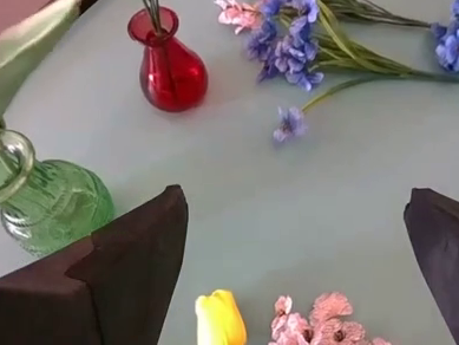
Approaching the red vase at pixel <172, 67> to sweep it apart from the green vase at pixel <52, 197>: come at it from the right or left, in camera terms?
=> left
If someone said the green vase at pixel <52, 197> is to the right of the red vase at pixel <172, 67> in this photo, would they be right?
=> no
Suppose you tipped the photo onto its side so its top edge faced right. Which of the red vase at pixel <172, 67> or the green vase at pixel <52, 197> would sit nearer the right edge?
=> the red vase
